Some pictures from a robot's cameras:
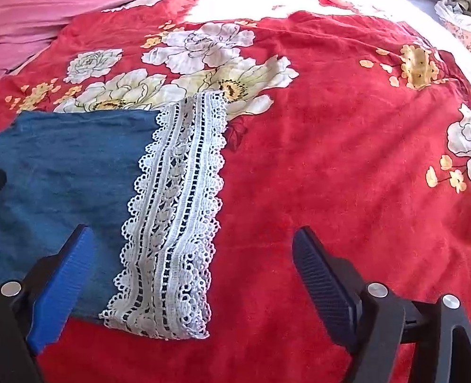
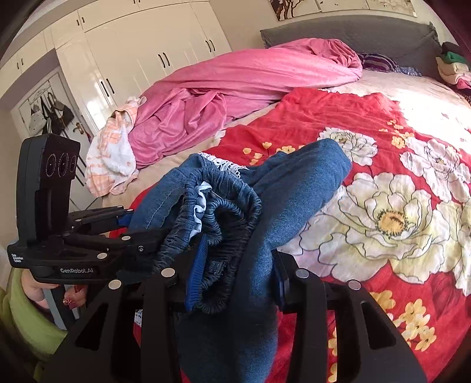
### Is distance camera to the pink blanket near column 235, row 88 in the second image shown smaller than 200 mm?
no

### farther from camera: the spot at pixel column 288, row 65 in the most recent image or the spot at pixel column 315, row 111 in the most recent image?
The spot at pixel column 288, row 65 in the most recent image is deeper.

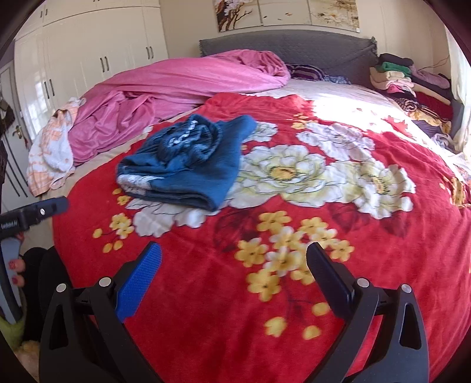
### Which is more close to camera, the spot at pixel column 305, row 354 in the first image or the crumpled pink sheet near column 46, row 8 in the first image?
The closer one is the spot at pixel column 305, row 354 in the first image.

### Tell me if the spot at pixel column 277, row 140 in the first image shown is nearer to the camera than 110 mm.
no

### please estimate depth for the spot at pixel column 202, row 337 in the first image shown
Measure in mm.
It's about 157 mm away.

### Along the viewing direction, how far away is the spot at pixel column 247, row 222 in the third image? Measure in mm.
Estimated at 181 mm.

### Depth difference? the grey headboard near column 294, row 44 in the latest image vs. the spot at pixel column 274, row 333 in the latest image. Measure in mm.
Estimated 1281 mm.

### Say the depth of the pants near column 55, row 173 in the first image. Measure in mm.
Close to 236 mm.

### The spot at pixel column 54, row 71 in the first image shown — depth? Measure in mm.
Roughly 418 mm.

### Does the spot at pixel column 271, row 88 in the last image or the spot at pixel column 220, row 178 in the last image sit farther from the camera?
The spot at pixel column 271, row 88 in the last image is more distant.

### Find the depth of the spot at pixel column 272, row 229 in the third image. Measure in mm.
Depth: 170 mm.

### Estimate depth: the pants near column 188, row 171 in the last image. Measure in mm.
About 269 mm from the camera.

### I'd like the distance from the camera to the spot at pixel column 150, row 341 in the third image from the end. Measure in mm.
Roughly 162 mm.

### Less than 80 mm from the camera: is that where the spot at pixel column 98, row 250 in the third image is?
no

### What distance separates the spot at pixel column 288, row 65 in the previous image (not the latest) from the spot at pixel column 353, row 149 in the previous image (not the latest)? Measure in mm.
Looks like 528 mm.

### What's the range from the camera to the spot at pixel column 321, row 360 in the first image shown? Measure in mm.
141 mm from the camera.

